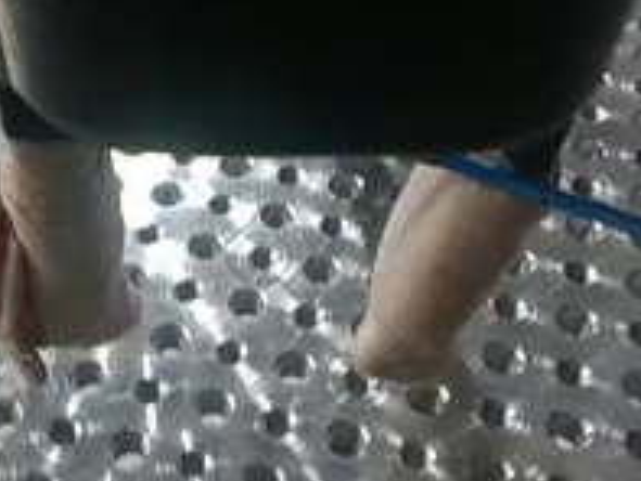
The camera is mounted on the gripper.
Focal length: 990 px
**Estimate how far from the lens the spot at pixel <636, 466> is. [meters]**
0.203

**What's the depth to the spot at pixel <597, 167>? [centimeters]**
25.7

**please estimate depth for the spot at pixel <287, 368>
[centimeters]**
21.3

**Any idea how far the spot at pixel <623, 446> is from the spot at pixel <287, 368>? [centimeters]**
6.8

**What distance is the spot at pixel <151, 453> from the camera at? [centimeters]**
19.7

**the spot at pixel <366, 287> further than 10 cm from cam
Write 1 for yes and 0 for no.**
1

